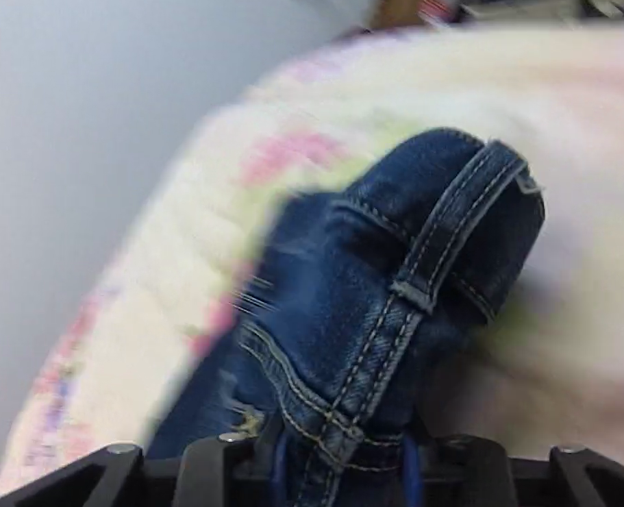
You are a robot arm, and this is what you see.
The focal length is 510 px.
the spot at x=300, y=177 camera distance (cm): 35.1
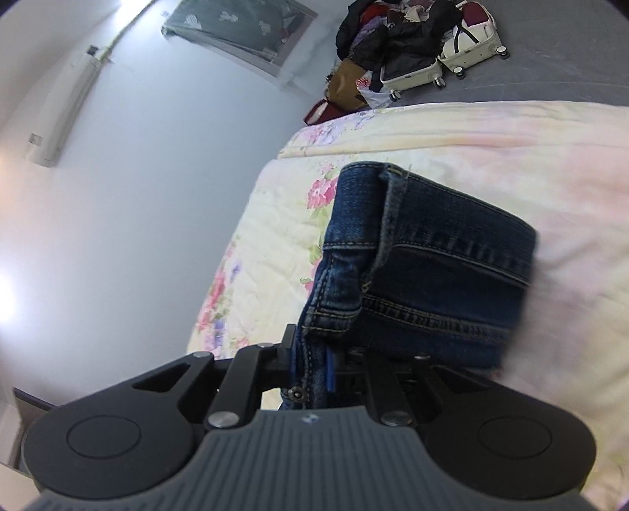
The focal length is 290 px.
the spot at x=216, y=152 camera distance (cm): 189.3
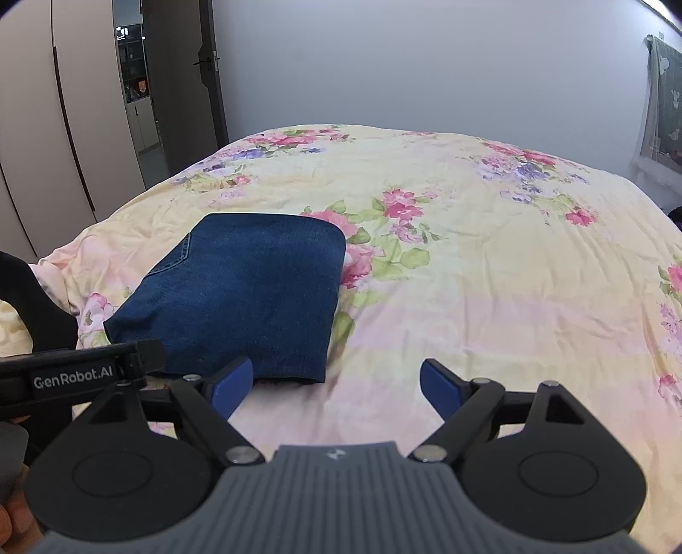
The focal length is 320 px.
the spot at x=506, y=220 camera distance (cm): 54.0
